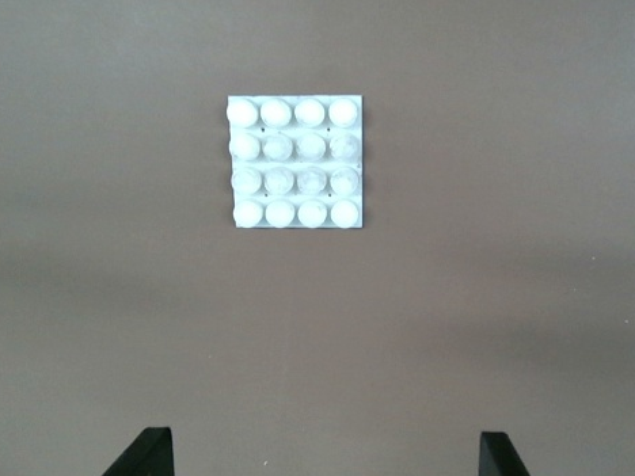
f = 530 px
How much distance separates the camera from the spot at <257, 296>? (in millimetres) Depth: 563 mm.
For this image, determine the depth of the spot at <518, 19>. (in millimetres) It's about 470 mm away.
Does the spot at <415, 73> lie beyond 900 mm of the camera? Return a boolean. false
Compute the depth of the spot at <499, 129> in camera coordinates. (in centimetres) 49.3 cm or so.
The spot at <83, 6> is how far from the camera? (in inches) That's 20.4 in.
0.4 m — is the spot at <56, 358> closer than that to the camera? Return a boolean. false
